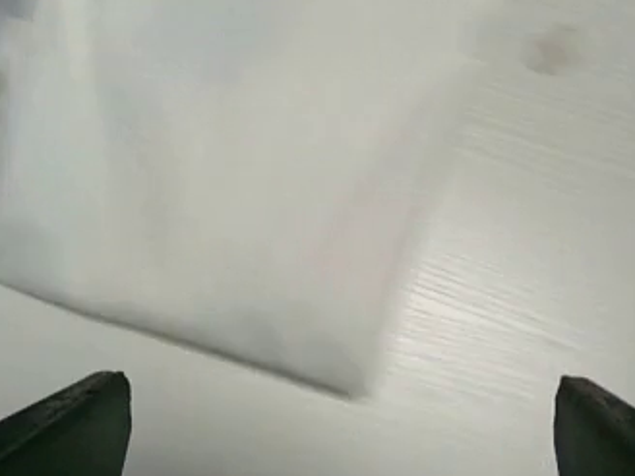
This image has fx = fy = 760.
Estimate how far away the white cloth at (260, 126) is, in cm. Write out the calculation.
Real size ≈ 23.0 cm
Opposite edges: (8, 35), (434, 189)
Size in the image = sqrt((434 - 8)^2 + (189 - 35)^2) = 453 px
Distance = focal length * real size / size in the image = 760 * 23.0 / 453 = 38.6 cm
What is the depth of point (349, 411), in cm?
38.2
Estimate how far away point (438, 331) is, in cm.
39.2
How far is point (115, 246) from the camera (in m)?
0.376
